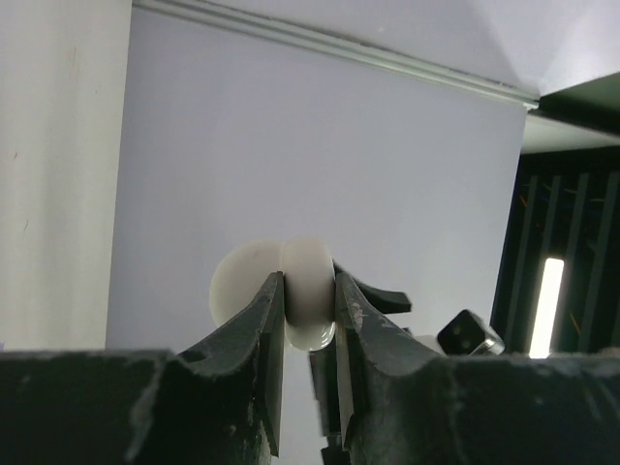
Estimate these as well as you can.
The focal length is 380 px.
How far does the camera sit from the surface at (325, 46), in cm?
75.5 cm

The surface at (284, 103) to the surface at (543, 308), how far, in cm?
195.0 cm

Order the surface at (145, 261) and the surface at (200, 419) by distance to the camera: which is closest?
the surface at (200, 419)

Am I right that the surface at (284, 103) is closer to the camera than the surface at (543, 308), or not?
yes

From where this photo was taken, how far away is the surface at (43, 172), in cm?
30.7 cm

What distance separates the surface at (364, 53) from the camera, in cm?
78.1 cm

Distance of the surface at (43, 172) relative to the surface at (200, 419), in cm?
34.1 cm

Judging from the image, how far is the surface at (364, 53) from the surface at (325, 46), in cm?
8.5 cm

